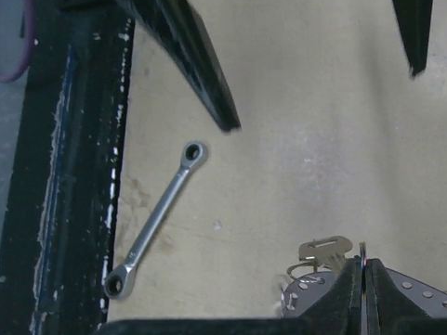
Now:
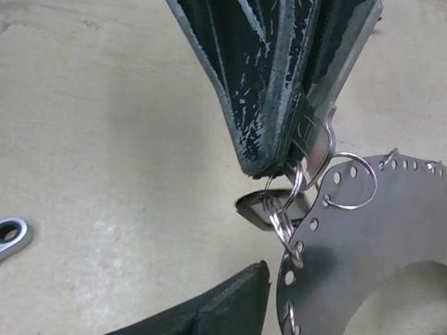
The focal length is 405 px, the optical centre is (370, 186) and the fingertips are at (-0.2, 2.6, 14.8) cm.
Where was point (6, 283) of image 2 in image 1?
[197, 187]
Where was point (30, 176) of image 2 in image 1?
[201, 109]
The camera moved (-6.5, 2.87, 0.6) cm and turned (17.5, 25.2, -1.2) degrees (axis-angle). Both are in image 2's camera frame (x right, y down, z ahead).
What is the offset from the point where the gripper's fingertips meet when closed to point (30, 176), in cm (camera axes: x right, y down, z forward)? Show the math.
In image 1: (201, 109)
Lens distortion: small
With the camera's turn undone = (201, 109) rotated by (-17.5, -25.2, 1.2) degrees = (-71, 224)
Disparity in x = -71 - 30 = -101 px
Pixels from centre = -71 - 370 = -441 px
Depth = (focal length × move right - pixels from centre × move ahead) / disparity = (405 × (-6.5) - (-441) × 0.6) / (-101) = (-2632.5 - (-264.6)) / (-101) = -2367.9 / (-101) = 23.4 cm
Right of the camera ≈ -20.0 cm
Down from the camera ≈ -0.6 cm
Offset = (right, down, depth) - fingertips = (-20.0, -0.6, 23.4) - (-0.2, 2.6, 14.8) = (-19.8, -3.2, 8.6) cm
Is that point where the fingertips would close? no
